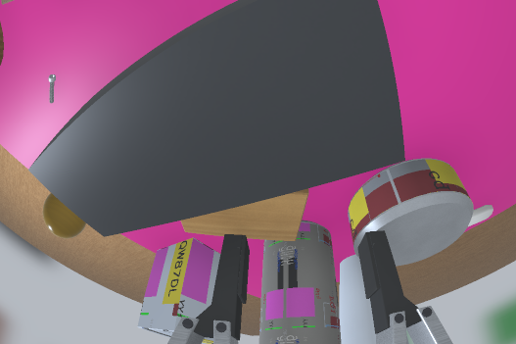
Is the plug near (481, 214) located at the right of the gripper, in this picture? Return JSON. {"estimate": true}
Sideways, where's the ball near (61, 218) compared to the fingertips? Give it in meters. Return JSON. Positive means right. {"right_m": -0.179}
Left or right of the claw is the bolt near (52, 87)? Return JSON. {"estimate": "left"}
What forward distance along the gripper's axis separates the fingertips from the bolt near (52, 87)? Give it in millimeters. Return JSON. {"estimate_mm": 38}
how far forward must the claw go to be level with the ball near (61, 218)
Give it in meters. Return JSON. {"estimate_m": 0.007}
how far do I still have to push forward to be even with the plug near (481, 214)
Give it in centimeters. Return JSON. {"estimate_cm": 2.8}
